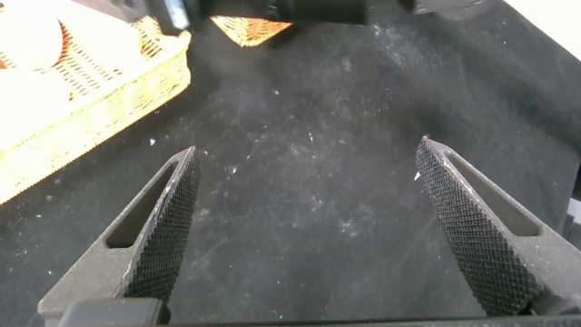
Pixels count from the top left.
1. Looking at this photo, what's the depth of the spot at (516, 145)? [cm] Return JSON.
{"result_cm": 43.6}
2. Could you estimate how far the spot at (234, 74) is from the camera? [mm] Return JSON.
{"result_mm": 370}
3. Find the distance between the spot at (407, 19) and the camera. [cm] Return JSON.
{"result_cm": 49.7}
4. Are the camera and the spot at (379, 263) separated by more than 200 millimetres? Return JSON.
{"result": true}
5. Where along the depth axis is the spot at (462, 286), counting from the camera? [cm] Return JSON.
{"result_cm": 32.6}
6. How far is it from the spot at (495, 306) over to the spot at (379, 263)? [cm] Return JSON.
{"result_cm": 25.1}
